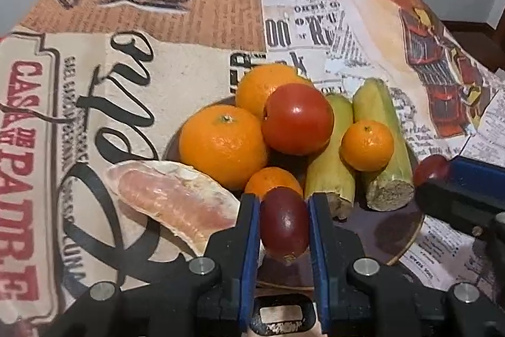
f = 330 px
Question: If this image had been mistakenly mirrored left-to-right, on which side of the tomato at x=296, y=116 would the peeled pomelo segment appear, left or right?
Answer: Right.

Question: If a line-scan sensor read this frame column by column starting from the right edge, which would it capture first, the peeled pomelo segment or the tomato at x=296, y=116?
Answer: The tomato.

